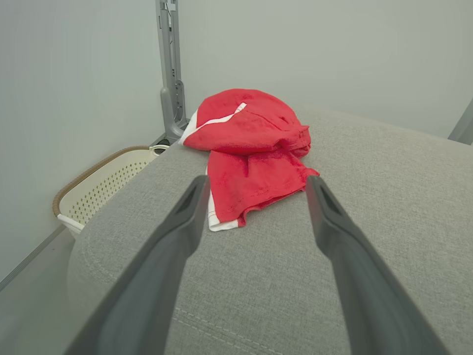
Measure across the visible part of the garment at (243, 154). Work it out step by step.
True size: about 13.7 cm
Edge pixels: (207, 168), (308, 131)
Size in the image = sqrt((308 - 207)^2 + (168 - 131)^2) = 108 px
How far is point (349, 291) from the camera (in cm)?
6.5
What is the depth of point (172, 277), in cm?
6.9
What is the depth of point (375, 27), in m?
0.656
